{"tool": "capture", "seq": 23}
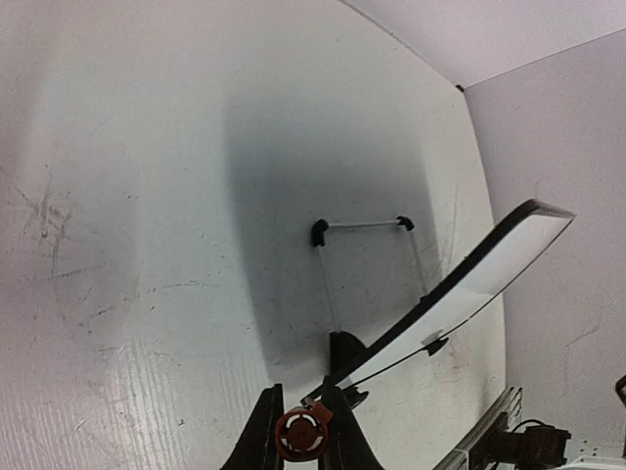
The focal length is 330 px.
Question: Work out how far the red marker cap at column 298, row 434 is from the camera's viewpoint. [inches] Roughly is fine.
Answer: 3

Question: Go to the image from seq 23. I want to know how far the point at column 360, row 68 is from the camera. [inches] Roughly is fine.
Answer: 16

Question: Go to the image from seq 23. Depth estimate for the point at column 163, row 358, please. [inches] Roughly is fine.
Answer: 8

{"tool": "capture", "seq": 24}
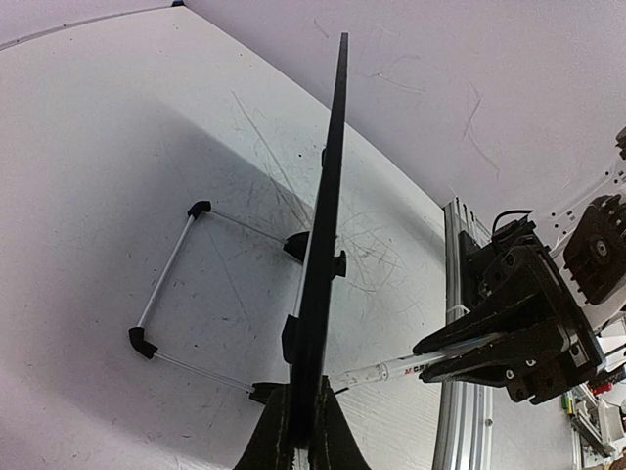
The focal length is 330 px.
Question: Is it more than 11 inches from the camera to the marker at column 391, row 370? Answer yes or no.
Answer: no

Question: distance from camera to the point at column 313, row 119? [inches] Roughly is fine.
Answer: 22

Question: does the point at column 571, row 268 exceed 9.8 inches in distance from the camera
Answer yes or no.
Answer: no

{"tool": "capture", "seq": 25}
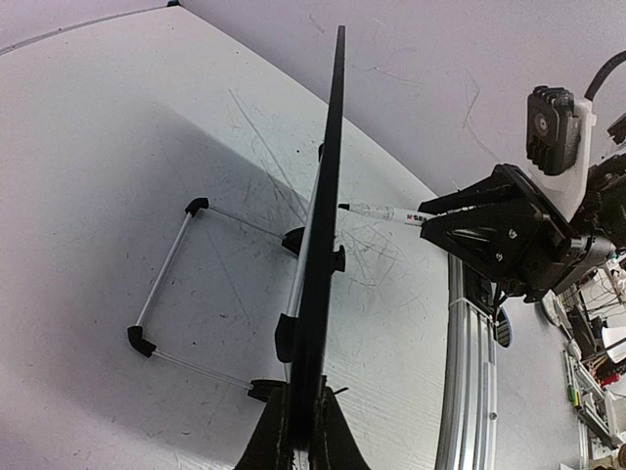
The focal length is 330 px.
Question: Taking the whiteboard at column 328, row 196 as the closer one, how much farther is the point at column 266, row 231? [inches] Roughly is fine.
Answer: 10

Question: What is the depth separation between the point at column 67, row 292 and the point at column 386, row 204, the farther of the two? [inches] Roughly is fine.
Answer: 12

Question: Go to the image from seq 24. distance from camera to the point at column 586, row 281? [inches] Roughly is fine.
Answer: 5

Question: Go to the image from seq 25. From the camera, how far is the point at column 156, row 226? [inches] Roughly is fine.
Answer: 11

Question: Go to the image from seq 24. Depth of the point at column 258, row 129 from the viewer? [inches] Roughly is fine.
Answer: 17

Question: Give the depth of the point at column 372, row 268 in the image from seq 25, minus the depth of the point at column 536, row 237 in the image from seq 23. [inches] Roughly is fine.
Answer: 9

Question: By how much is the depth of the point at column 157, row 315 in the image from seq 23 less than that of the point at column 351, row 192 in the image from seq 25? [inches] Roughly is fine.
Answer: 11

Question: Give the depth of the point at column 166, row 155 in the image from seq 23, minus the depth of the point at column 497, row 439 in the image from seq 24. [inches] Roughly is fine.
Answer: -5

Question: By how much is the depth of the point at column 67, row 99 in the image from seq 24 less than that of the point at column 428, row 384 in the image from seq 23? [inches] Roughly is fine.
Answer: 4

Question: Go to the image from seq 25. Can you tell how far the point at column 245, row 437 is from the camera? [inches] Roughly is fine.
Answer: 9

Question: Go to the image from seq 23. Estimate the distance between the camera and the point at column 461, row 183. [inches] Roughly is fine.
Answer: 22

